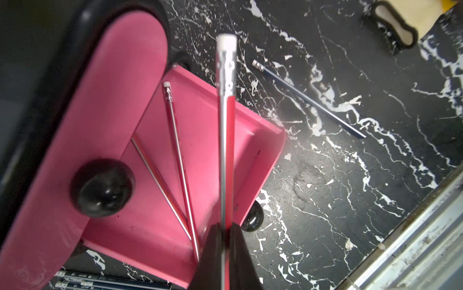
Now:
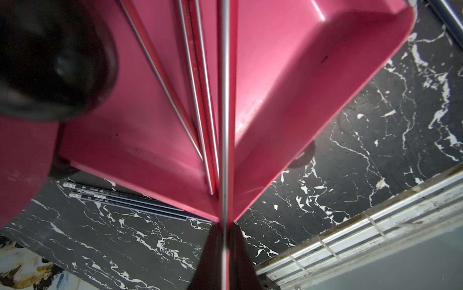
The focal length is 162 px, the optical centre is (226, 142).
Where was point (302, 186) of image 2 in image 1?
[281, 254]
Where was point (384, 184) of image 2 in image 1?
[352, 245]
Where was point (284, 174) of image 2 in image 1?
[262, 242]
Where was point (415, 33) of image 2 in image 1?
[324, 130]
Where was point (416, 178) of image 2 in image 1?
[376, 236]
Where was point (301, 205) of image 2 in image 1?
[285, 275]
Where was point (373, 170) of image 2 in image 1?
[337, 231]
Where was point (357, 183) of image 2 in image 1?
[328, 246]
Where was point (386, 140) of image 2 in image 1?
[336, 203]
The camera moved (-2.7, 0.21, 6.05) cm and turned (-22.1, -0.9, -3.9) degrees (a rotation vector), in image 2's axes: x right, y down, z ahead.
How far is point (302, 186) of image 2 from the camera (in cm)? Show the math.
In image 1: (281, 254)
Lens distortion: small, but non-square pixels can throw off triangulation
Depth ≈ 22.6 cm
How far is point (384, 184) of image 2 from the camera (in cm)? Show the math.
In image 1: (352, 245)
Lens distortion: small, but non-square pixels can throw off triangulation
Depth ≈ 21.6 cm
